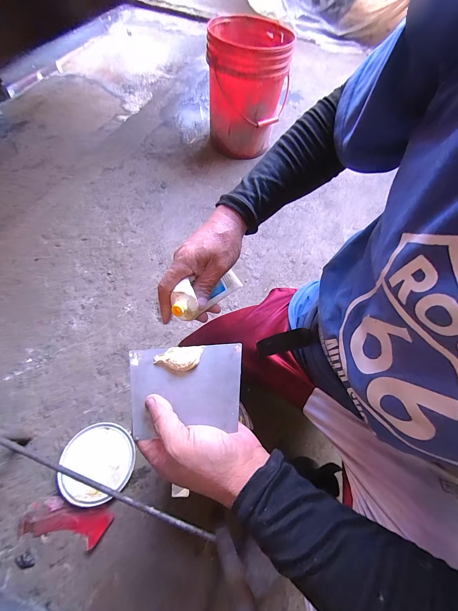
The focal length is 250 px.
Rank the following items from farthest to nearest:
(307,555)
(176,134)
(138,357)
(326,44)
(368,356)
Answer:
(326,44) > (176,134) > (138,357) > (368,356) > (307,555)

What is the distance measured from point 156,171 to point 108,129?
594 millimetres

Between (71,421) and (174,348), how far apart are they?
1.634 ft

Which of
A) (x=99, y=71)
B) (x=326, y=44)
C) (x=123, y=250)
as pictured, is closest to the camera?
(x=123, y=250)

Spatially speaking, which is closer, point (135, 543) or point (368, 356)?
point (368, 356)

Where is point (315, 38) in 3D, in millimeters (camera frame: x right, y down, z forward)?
(660, -2039, 1926)

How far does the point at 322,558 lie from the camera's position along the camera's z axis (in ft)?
0.572

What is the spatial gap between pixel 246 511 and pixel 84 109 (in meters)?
1.788

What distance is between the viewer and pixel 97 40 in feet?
5.779

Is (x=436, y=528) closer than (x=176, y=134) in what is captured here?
Yes

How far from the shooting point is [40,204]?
2.964 ft

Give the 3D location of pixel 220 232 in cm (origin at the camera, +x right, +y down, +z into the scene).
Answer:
(-0.9, -8.3, 28.7)

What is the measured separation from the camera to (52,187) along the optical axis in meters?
1.055

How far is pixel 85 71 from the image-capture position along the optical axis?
61.07 inches

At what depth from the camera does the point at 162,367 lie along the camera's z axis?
0.886ft

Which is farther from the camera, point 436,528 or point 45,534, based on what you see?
point 45,534

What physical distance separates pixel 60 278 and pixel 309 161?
76.0 centimetres

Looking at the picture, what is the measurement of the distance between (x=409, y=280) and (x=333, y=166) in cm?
23.1

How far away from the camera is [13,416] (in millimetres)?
593

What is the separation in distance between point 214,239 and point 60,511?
0.637m

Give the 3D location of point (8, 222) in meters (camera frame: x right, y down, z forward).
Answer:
(-0.832, -0.312, 0.952)

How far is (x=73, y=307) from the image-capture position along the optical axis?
72.3 cm

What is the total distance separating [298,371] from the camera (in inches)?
16.12
